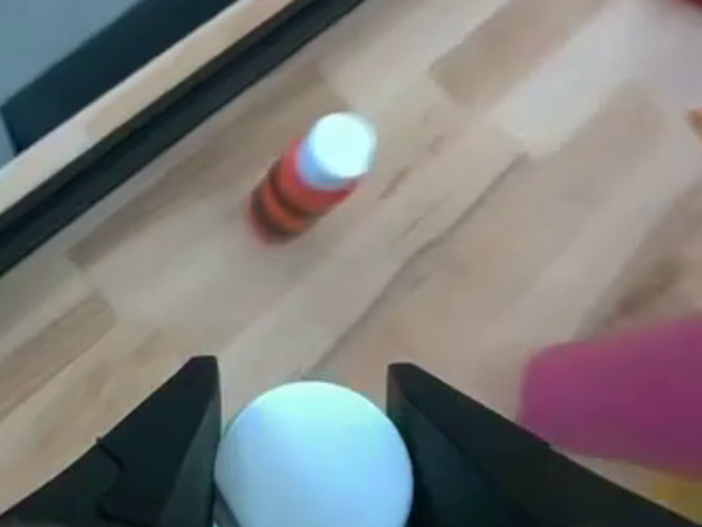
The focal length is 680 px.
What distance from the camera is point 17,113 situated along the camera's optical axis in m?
0.626

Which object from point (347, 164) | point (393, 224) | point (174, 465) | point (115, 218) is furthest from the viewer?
point (393, 224)

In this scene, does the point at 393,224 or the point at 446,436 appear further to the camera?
the point at 393,224

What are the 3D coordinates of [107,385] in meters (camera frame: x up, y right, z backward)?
(-0.058, -0.116, -0.307)

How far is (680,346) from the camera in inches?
11.35

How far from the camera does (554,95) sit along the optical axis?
1.422 ft

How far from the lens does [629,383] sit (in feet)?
1.010

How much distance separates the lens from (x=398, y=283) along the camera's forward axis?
0.372m

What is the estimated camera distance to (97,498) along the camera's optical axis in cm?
6.0

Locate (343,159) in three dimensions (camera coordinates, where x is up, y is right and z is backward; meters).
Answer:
(0.040, -0.004, -0.265)

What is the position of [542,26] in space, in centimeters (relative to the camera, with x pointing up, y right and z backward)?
(14.5, 11.4, -44.0)

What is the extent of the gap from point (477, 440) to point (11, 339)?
0.905 feet

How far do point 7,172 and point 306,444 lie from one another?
0.266 metres

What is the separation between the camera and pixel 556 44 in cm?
44.1

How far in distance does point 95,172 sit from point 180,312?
0.265 feet

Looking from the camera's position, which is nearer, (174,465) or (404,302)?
(174,465)

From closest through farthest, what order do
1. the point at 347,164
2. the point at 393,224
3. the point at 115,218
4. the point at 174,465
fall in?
the point at 174,465, the point at 347,164, the point at 115,218, the point at 393,224

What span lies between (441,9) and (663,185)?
173 mm

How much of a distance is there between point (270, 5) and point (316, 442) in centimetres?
31.6

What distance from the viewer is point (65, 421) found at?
0.975ft

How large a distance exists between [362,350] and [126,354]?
12.1 cm

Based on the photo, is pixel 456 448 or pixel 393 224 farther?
pixel 393 224

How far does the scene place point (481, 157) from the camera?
1.332 ft
